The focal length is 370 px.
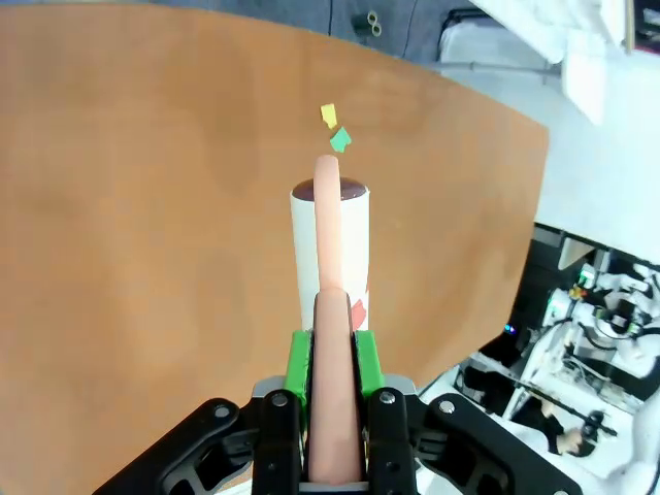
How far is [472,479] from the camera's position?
0.09m

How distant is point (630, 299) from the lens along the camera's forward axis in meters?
0.73

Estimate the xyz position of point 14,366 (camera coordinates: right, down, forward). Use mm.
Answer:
(-280, 101, 238)

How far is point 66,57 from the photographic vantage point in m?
0.20

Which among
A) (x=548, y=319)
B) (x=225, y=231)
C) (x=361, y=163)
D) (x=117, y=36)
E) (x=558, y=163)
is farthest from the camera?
(x=548, y=319)

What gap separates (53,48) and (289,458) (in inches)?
12.05

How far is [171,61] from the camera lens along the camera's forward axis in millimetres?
263

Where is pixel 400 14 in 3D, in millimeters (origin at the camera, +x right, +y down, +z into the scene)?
(319, -1054, 1401)

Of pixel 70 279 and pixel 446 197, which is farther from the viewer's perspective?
pixel 446 197

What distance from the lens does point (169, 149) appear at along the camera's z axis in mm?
288

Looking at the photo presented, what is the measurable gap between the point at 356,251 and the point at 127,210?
0.21 m

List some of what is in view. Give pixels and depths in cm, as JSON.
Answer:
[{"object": "table", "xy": [144, 227], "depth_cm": 29.5}, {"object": "scraps", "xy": [340, 140], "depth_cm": 40.3}, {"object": "roller", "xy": [331, 249], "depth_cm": 16.3}]

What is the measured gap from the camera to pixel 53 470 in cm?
27.8

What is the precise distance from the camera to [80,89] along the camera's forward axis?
0.732 feet

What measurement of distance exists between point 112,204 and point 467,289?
2.178 feet

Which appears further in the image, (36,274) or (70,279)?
(70,279)

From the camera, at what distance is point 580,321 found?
1.60 metres

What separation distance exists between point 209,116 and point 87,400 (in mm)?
297
